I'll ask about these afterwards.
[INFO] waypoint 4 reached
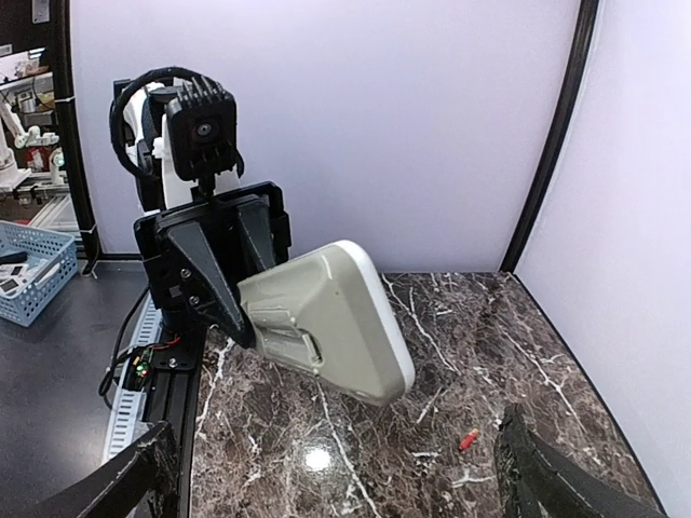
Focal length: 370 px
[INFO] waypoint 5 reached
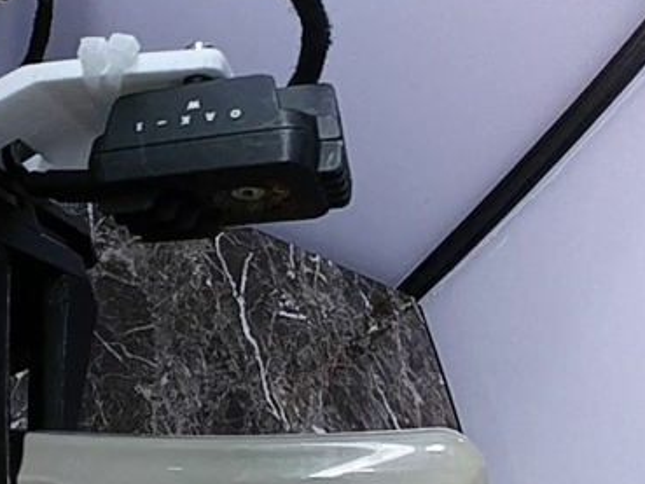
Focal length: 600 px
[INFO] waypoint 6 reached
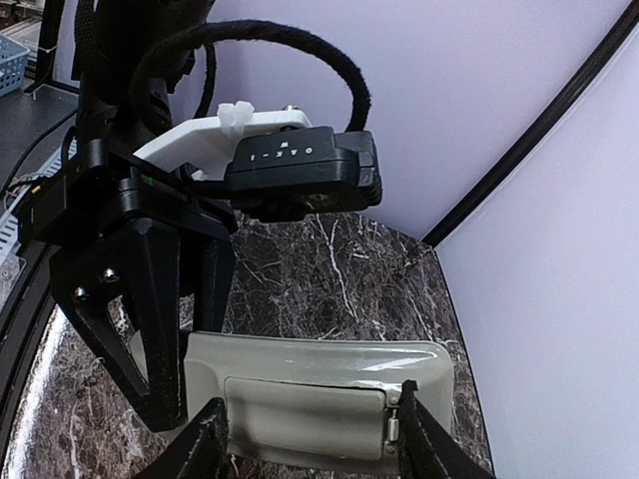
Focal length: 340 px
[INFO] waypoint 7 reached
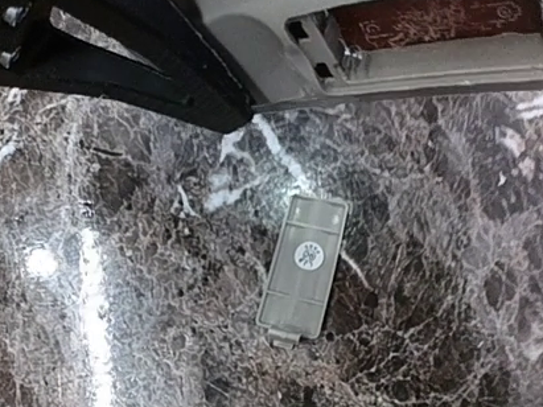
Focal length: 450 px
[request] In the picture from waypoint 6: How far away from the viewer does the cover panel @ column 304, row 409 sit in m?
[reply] 0.101 m
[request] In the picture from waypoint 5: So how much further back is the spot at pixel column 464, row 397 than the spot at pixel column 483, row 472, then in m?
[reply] 0.680 m
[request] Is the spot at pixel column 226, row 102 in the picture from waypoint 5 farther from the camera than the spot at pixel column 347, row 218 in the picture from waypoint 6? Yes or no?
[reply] no
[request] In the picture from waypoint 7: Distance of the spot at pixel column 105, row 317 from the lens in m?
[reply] 0.168 m
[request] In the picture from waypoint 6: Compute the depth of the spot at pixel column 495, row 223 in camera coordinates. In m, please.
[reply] 0.717 m
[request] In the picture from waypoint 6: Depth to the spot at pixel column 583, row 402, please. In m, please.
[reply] 0.393 m
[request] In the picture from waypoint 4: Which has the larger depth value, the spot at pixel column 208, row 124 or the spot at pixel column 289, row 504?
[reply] the spot at pixel column 289, row 504
